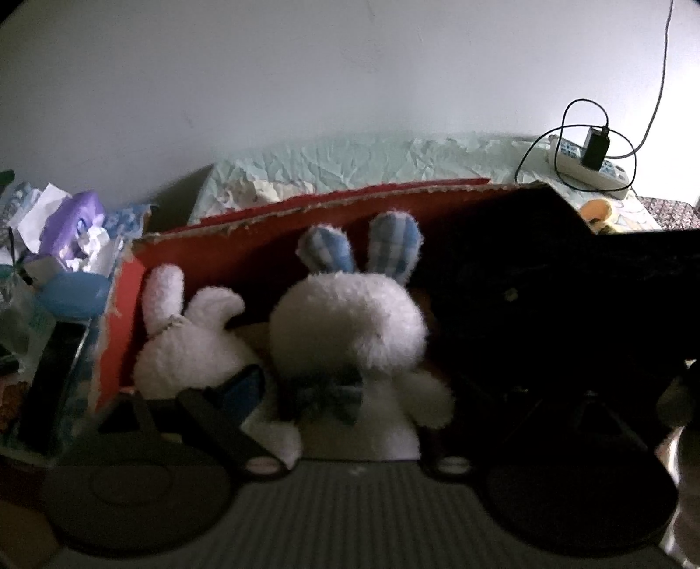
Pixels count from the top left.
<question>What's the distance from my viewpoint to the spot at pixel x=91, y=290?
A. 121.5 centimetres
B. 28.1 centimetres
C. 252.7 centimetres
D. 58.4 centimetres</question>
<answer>B</answer>
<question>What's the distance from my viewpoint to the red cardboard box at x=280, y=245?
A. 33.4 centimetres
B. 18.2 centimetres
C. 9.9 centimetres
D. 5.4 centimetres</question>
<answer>B</answer>
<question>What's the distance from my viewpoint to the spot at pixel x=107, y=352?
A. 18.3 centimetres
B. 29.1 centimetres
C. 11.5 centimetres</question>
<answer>C</answer>
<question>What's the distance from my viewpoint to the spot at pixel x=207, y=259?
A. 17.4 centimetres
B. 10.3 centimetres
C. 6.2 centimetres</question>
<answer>A</answer>
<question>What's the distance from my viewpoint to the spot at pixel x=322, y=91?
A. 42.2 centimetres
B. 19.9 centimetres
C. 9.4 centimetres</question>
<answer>A</answer>
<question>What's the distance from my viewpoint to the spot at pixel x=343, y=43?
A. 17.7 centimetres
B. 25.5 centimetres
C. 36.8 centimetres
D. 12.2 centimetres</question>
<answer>C</answer>
